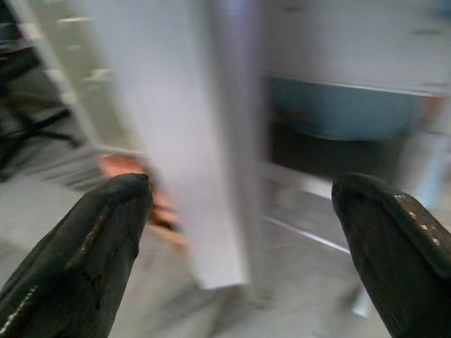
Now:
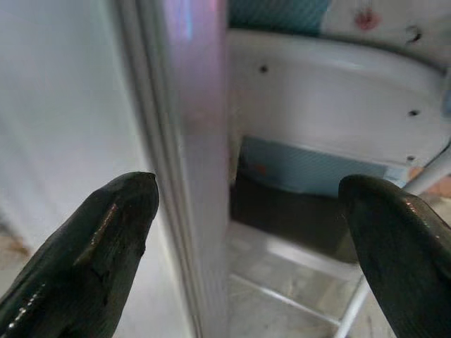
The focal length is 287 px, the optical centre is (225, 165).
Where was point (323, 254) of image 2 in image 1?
hidden
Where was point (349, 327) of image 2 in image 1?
hidden
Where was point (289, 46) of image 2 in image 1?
out of view
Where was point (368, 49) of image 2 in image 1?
out of view
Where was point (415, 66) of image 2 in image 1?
out of view
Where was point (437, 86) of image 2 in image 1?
out of view
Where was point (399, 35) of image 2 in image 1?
out of view
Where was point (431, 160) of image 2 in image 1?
out of view
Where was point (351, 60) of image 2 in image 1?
out of view
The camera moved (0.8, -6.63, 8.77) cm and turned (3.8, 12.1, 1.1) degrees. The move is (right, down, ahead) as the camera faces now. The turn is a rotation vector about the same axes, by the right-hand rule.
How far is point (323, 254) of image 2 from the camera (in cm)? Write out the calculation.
Match in image 1: hidden, so can't triangulate
Depth: about 50.3 cm
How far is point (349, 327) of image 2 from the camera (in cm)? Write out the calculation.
Match in image 1: hidden, so can't triangulate
Depth: about 59.1 cm
